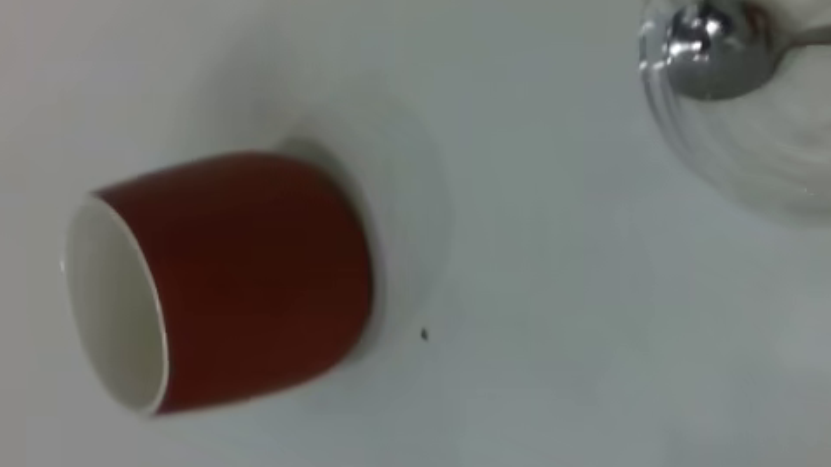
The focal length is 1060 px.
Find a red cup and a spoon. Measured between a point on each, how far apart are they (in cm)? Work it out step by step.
Red cup: pixel (218, 272), depth ≈ 35.6 cm
Spoon: pixel (725, 46), depth ≈ 26.6 cm
Gap in the image plane ≈ 15.8 cm
Depth gap = 35.6 - 26.6 = 9.0 cm
Straight-line distance = √(gap in the image plane² + depth gap²) = √(15.8² + 9.0²) = 18.2 cm
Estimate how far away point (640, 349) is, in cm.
31.6
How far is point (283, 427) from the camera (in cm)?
48.2
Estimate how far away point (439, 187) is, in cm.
36.7
